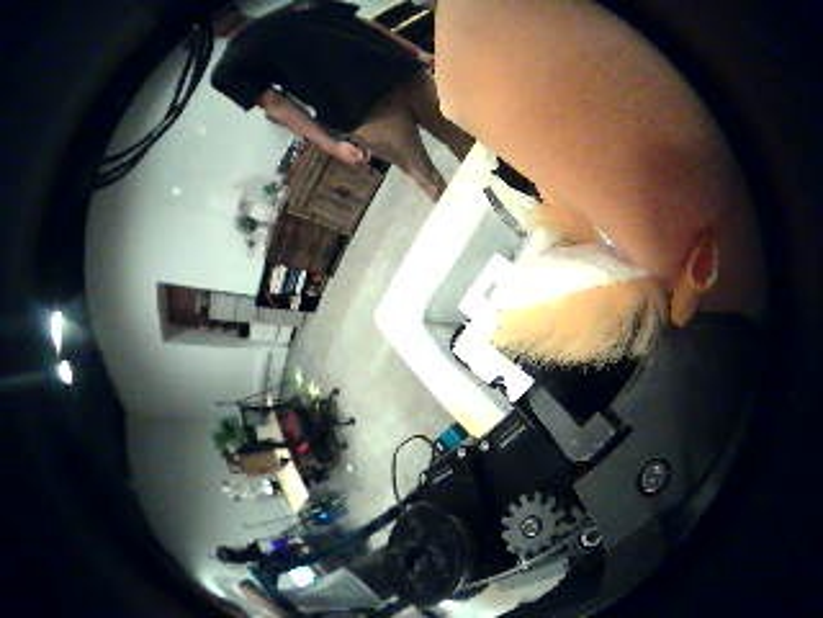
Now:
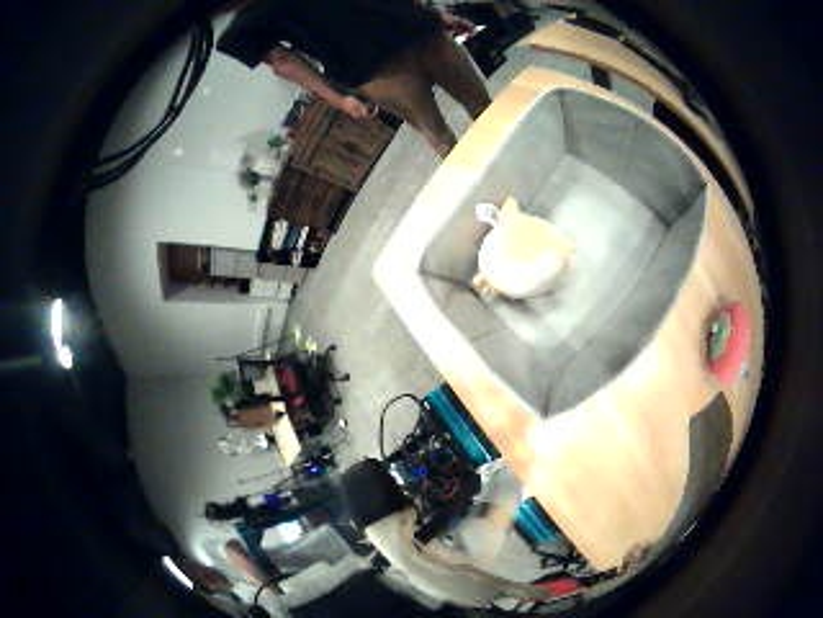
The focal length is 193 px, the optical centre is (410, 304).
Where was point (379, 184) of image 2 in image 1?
[372, 227]
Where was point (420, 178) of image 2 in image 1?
[412, 220]
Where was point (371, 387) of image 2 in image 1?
[378, 431]
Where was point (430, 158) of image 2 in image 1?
[420, 199]
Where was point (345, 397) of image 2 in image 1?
[352, 442]
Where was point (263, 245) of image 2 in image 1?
[262, 289]
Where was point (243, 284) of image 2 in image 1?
[242, 328]
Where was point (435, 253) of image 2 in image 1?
[437, 293]
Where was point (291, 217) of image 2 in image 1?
[289, 261]
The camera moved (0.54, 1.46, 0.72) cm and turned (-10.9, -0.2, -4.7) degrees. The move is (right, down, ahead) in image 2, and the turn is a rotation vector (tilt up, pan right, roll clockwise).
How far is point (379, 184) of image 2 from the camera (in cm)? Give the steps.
Same point in image 1: (372, 227)
Lens distortion: too large to triangulate
Depth by eye: about 171.6 cm
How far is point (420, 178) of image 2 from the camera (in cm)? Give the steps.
Same point in image 1: (412, 220)
Lens distortion: too large to triangulate
Depth by eye: about 138.1 cm
